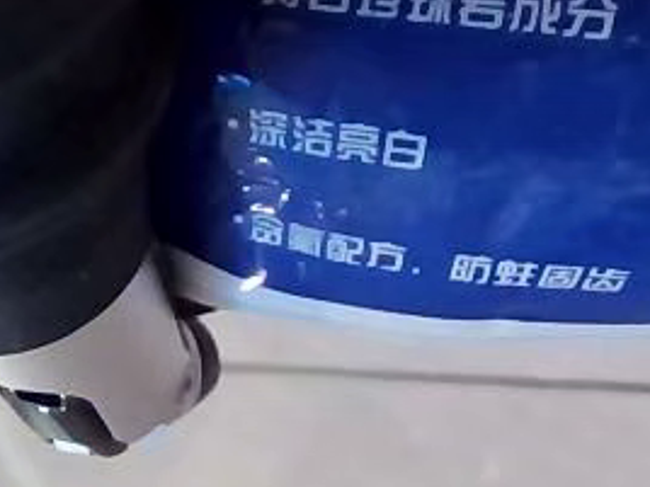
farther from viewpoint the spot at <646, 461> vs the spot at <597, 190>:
spot at <646, 461>
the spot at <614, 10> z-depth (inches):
3
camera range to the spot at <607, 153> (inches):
3
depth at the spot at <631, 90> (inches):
3
